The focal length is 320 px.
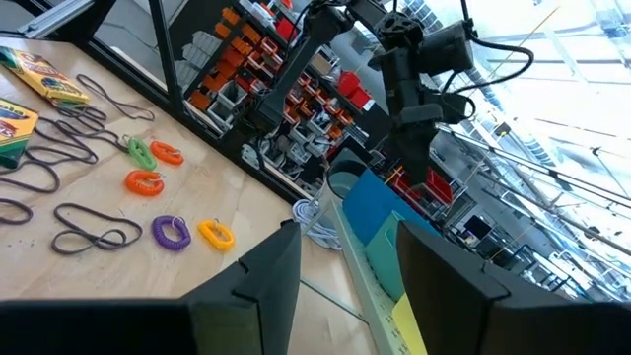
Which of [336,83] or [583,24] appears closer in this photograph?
[336,83]

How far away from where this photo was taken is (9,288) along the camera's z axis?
220mm

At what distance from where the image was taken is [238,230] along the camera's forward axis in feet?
1.67

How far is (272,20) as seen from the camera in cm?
251.2

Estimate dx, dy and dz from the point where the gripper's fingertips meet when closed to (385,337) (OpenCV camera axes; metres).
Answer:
(0.043, 0.104, 0.136)

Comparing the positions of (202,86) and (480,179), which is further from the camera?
(480,179)

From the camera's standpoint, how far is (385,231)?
36.0 centimetres

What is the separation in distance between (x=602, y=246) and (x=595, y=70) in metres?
2.11

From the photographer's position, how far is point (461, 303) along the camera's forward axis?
0.07 m

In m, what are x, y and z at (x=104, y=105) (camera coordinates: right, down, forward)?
(-0.348, -0.121, 0.515)

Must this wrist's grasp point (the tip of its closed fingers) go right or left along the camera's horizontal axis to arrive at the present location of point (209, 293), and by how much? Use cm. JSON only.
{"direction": "left", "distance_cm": 3.1}

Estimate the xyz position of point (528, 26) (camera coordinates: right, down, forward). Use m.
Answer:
(2.032, -1.465, 3.018)

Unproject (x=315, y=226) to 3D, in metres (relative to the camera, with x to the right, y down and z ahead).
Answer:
(-0.002, 0.106, 0.714)

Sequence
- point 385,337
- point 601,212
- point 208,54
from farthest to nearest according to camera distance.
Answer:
point 601,212, point 208,54, point 385,337

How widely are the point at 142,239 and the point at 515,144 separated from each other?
15.122ft

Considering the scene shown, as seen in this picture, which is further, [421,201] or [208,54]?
[421,201]

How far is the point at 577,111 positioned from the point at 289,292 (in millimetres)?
4399

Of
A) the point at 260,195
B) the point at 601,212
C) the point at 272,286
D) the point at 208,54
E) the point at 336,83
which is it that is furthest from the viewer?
the point at 601,212

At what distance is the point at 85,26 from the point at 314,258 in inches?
24.89

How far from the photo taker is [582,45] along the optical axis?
9.161 feet

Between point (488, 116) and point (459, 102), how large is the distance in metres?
4.13

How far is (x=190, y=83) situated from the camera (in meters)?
2.63

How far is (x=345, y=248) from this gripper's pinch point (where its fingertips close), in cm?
27.0

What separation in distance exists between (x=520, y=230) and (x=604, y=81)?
2101 millimetres

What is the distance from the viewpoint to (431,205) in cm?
474.3

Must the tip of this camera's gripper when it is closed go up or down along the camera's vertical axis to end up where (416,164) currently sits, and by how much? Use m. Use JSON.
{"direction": "up", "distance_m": 0.040}

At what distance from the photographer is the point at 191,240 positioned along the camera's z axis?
1.326 feet
